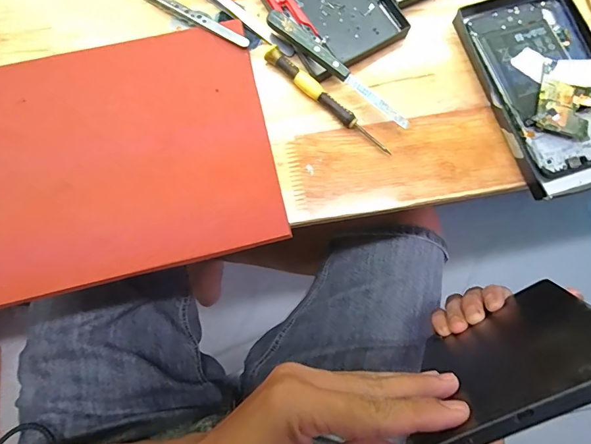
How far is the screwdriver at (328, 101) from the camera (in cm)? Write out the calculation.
Opposite edges: (267, 50), (389, 154)
True size across the view ~ 13.4 cm
Apparent size = sqrt((389 - 267)**2 + (154 - 50)**2) = 160 px
Focal length ~ 380 px
Depth = focal length * true size / apparent size = 380 * 13.4 / 160 = 31.8 cm
